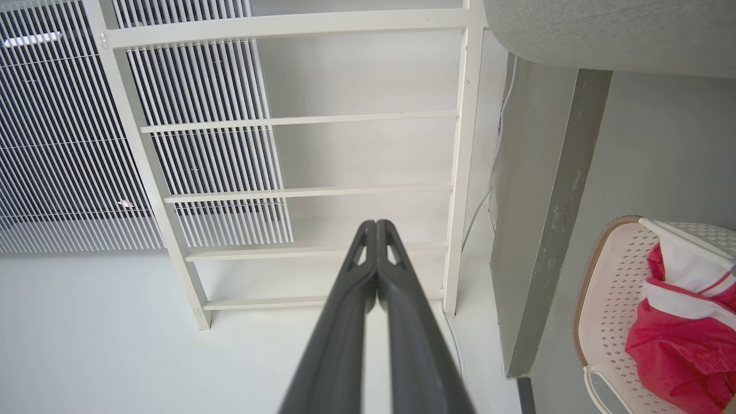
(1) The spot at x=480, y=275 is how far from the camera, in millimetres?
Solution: Approx. 1015 millimetres
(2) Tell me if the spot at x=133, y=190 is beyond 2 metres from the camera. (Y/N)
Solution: N
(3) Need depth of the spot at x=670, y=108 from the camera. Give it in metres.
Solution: Approx. 0.426 metres
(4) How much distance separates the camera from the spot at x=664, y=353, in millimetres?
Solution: Approx. 370 millimetres
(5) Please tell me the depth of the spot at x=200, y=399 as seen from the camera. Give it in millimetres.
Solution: Approx. 864 millimetres
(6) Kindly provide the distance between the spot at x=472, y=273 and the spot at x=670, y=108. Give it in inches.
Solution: Approx. 28.5 inches
